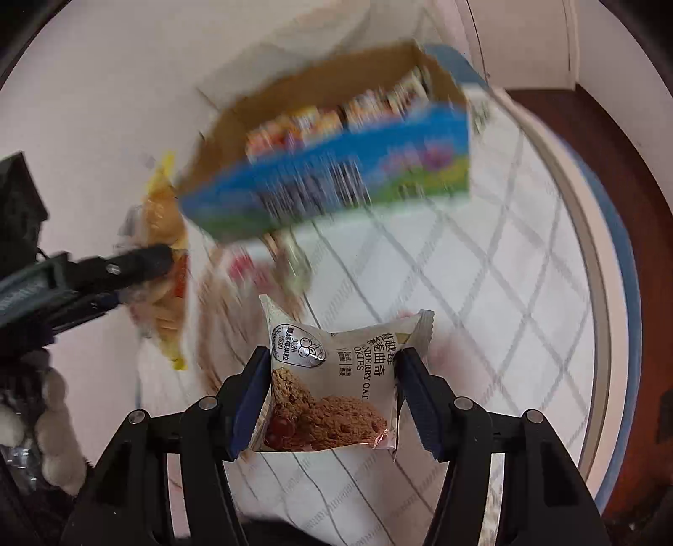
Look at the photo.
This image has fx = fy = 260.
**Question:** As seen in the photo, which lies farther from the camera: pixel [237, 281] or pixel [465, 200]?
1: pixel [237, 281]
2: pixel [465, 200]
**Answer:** 1

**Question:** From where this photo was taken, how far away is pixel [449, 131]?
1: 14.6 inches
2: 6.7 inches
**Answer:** 2

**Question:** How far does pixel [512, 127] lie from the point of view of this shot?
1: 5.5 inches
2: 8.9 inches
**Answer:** 2

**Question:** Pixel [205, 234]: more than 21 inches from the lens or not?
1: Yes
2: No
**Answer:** 2

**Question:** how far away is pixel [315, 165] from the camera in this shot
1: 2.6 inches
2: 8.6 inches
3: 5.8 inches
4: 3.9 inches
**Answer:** 2

